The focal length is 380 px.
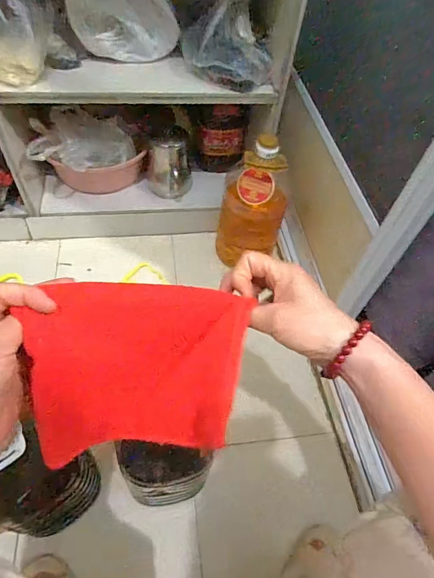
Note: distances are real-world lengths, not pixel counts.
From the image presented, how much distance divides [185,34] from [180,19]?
44 mm

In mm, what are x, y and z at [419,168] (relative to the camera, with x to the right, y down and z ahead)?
(284, -170, 535)

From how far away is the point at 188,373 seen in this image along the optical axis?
324 mm

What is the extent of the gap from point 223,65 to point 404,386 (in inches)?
27.40

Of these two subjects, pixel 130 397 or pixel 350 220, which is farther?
pixel 350 220

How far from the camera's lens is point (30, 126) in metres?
0.815

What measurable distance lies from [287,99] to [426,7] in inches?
15.73

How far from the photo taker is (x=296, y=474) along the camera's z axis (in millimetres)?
717

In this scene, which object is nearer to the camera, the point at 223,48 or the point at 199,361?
the point at 199,361

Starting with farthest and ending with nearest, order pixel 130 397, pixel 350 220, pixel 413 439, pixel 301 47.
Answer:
pixel 350 220, pixel 301 47, pixel 130 397, pixel 413 439

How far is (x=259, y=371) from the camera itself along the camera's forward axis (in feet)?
2.665

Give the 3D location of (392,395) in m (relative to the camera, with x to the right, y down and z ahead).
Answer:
(0.135, 0.082, 0.296)

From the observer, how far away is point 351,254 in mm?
854

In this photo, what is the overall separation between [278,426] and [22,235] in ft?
2.873

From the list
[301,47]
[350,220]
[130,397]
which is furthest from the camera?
[350,220]

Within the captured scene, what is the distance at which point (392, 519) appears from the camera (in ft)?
1.036

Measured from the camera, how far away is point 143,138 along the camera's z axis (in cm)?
96.3

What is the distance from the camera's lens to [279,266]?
0.327 metres

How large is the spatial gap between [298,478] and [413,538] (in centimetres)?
44.1

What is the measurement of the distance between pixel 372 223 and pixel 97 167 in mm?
643

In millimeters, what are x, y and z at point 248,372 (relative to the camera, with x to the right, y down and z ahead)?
(67, 176, 806)

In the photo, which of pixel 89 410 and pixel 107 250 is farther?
pixel 107 250

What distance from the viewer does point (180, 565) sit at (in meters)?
0.651
